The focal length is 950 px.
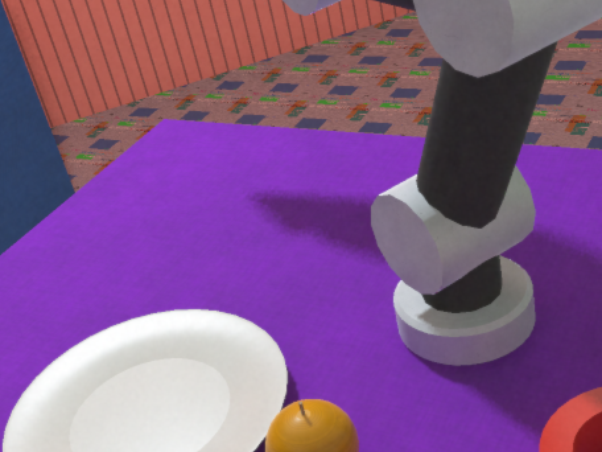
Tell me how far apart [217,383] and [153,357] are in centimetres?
7.1

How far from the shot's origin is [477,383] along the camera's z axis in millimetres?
681

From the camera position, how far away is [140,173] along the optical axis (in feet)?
3.500

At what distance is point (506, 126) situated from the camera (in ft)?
1.867

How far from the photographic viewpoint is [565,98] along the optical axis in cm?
255.3

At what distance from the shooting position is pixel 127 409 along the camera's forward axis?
72.8 centimetres

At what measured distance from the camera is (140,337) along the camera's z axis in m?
0.788

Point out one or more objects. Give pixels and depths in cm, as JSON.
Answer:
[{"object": "plate", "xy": [144, 414], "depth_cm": 71.9}]

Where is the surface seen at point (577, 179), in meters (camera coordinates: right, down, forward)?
(0.253, -0.043, 0.877)

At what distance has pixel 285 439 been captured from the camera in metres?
0.599

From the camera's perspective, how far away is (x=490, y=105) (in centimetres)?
55.4

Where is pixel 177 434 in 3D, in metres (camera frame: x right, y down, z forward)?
(-0.091, 0.153, 0.693)
